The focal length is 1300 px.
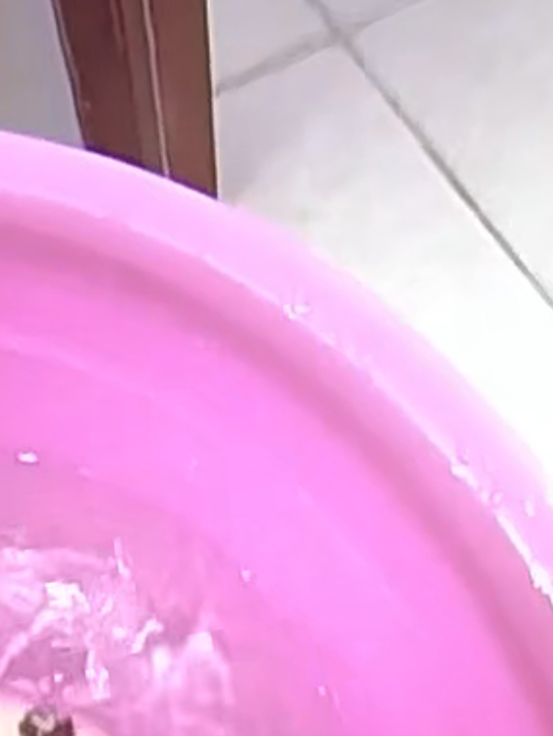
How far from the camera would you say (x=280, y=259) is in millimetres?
317

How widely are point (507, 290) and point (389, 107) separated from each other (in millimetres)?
124

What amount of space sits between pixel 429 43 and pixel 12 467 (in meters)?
0.44

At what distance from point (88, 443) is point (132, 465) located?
0.02 meters

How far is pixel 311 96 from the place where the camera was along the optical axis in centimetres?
73.1

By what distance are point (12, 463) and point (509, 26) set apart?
0.47m

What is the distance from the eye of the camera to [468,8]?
2.503 feet

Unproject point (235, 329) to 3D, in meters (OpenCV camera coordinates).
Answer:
(-0.010, -0.010, 0.316)

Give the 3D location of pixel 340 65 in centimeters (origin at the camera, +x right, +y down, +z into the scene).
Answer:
(3.7, -17.5, 74.0)

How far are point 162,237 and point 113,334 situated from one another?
0.04 meters

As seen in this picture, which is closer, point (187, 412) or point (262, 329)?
point (262, 329)

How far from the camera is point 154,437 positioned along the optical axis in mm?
383

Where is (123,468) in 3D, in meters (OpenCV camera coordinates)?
(-0.047, 0.031, 0.402)

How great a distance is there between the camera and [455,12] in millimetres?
763

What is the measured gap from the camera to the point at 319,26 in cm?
75.8

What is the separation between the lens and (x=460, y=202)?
709 mm

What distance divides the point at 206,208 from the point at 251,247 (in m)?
0.02

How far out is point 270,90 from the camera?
0.74 m

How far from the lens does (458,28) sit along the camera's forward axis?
0.76 meters
